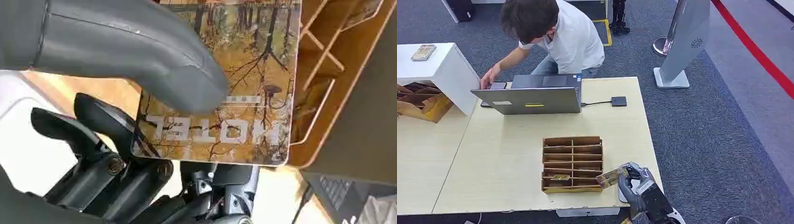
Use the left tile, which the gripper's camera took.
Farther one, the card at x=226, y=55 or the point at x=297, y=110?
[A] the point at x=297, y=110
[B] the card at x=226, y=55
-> [A]
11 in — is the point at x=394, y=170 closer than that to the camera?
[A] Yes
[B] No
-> [B]
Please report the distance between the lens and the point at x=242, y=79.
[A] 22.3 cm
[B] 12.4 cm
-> [B]
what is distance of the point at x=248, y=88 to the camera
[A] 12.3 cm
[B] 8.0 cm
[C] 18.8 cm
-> [A]
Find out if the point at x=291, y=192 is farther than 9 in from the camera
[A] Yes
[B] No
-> [A]
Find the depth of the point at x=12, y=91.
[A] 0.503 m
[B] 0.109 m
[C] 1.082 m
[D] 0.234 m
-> [D]
